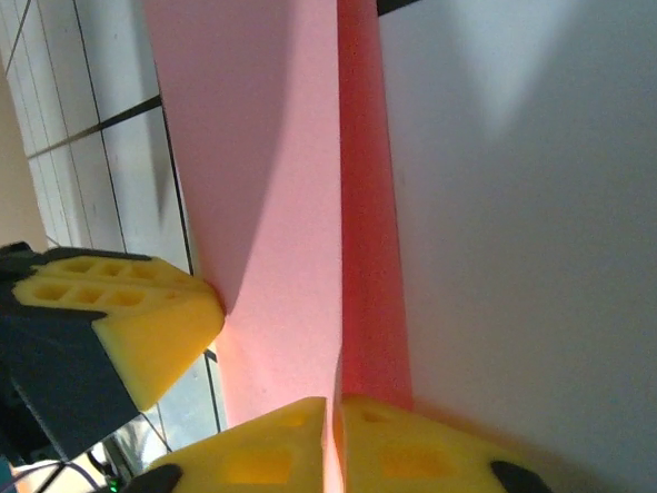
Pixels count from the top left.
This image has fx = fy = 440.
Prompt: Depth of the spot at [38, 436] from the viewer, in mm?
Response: I'd say 147 mm.

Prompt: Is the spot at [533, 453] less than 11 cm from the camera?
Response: yep

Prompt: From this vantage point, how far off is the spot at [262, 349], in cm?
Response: 13.7 cm.

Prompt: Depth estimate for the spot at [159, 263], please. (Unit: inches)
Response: It's roughly 6.5 in from the lens.

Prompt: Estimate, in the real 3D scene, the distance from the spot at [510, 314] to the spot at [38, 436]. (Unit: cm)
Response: My estimate is 16.0 cm.

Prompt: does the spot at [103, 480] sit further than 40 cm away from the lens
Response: yep

